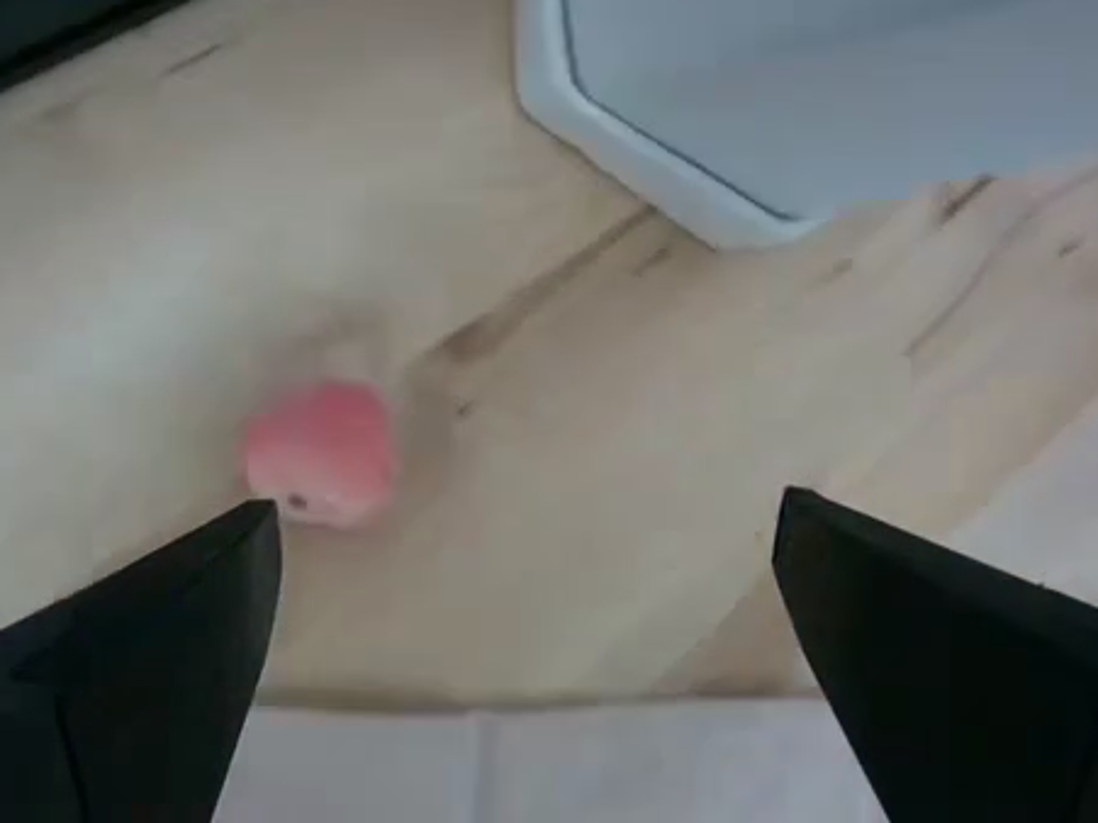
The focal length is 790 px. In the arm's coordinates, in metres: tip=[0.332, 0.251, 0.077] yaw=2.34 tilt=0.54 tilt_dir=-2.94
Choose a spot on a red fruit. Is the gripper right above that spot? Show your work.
Red fruit: pixel (322, 461)
Going straight down, the gripper lands at: (391, 505)
Gap right in the image ≈ -0.020 m
Gap up in the image ≈ 0.011 m
Image right, in the arm's axes = (cos(yaw), sin(yaw)) = (cos(2.34), sin(2.34)) = (-0.696, 0.718)
Image up, in the arm's axes = (-sin(yaw), cos(yaw)) = (-0.718, -0.696)
Move = gap right · image right + gap up · image up = -0.020 · (-0.696, 0.718) + 0.011 · (-0.718, -0.696) = (0.006, -0.022) m
Goal = tip + move = (0.332, 0.251) + (0.006, -0.022) = (0.338, 0.229) m
Distance to move = √(0.006² + (-0.022)²) = 0.023 m
Lined up (within 0.02 m)? 0.023 ≥ 0.02, so no
